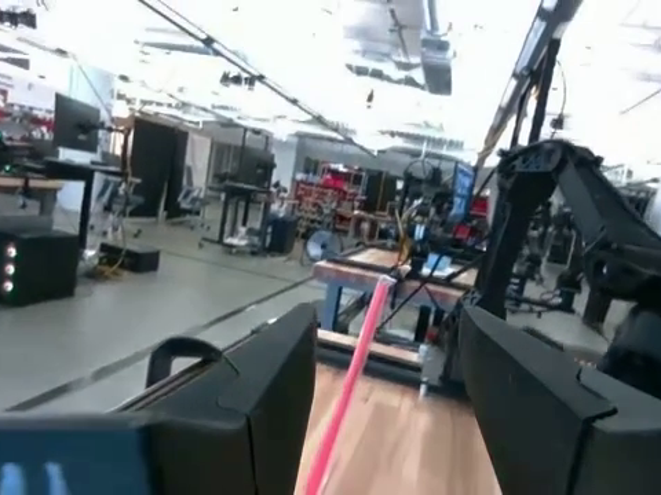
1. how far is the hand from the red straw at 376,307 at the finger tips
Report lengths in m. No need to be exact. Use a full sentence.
The separation between the fingertips and the red straw at 376,307 measures 0.21 metres.
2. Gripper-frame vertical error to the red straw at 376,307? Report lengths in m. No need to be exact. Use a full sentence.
The up/down move of the end effector in its own frame that lines it up with the red straw at 376,307 is 0.09 metres down.
